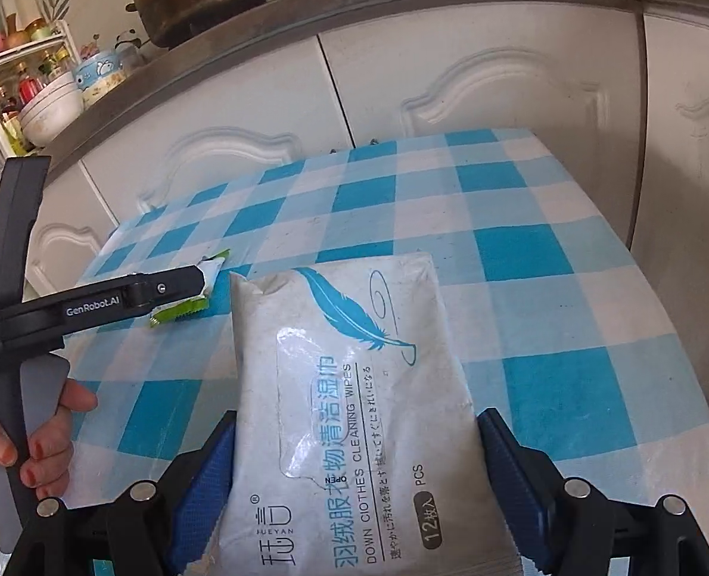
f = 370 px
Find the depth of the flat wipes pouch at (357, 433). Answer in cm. It's about 10 centimeters away.
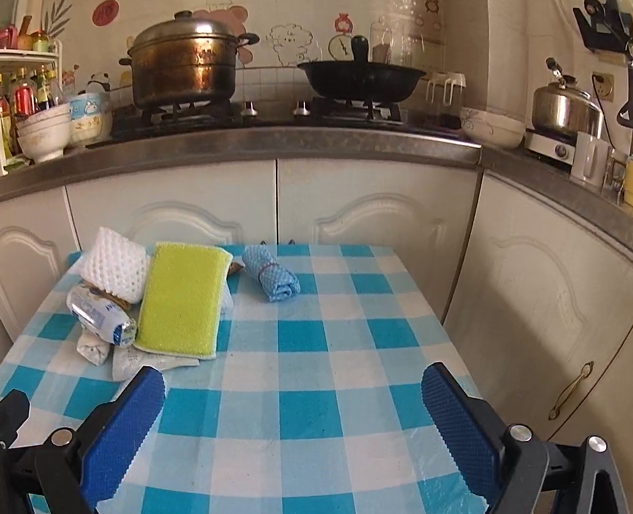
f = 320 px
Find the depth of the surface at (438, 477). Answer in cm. It's about 21 centimeters away.
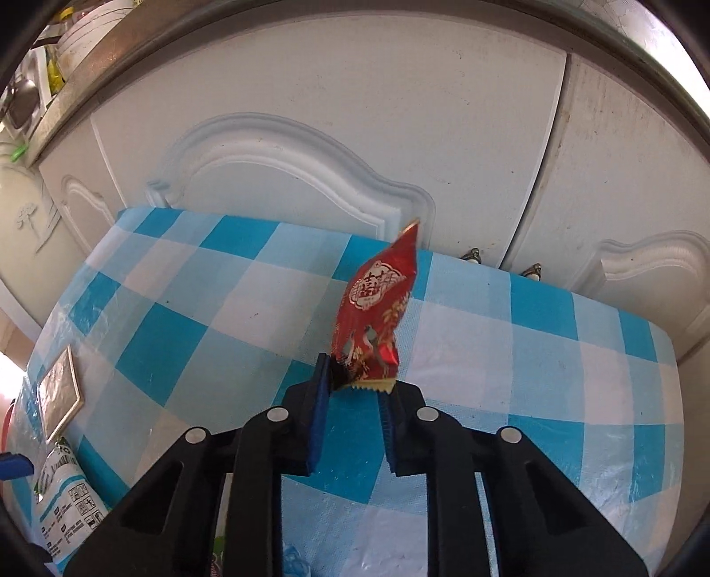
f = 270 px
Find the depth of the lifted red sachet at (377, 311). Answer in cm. It's about 11 centimeters away.
